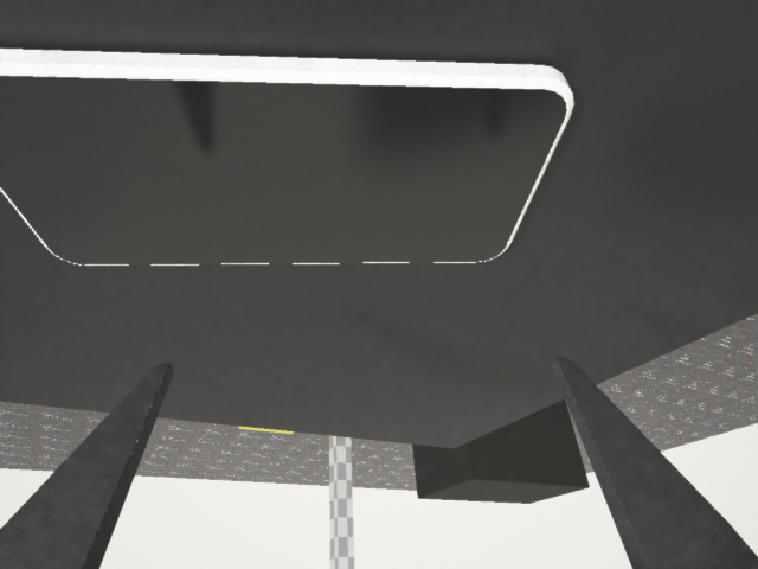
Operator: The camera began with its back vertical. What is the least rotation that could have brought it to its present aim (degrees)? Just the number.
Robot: 33
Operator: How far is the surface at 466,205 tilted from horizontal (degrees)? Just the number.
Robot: 0
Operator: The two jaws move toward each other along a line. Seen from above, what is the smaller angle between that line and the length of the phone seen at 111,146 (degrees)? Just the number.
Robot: 3
